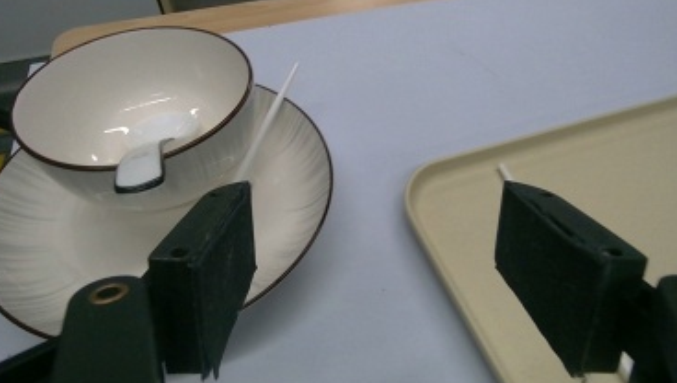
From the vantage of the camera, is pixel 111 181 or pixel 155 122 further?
pixel 155 122

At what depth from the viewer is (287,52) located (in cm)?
34.3

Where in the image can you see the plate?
(35, 242)

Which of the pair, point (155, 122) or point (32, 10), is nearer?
point (155, 122)

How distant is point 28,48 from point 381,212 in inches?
55.19

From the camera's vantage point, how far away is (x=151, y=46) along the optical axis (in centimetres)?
23.0

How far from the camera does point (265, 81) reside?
31.6 cm

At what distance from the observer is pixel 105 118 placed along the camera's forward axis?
0.750ft

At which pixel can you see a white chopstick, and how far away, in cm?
[275,109], 25.5 cm

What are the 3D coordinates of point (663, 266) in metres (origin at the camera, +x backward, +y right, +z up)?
(-0.221, 0.179, -0.041)

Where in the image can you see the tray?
(534, 177)

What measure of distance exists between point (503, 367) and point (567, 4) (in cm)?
39.6

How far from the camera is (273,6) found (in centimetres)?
42.9

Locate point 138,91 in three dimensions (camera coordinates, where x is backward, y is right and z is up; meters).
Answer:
(-0.237, -0.120, 0.060)

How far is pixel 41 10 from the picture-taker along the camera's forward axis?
3.652ft

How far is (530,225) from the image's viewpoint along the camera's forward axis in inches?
3.45

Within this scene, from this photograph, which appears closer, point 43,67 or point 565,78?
point 43,67

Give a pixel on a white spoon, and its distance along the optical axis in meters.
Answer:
[151, 153], 0.153 meters

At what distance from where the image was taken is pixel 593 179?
0.849 feet

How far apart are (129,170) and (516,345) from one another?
18.7 cm

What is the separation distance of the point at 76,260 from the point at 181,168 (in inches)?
3.53

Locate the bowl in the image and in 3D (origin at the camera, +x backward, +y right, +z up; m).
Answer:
[129, 94], at (-0.236, -0.125, 0.058)
